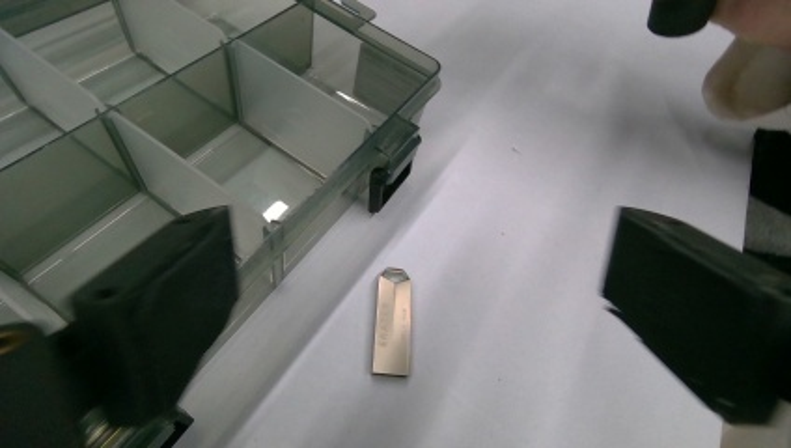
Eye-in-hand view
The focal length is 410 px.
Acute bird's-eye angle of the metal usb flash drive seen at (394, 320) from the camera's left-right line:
89 deg
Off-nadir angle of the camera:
34 deg
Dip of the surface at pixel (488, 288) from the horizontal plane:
0 deg
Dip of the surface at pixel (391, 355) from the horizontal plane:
4 deg
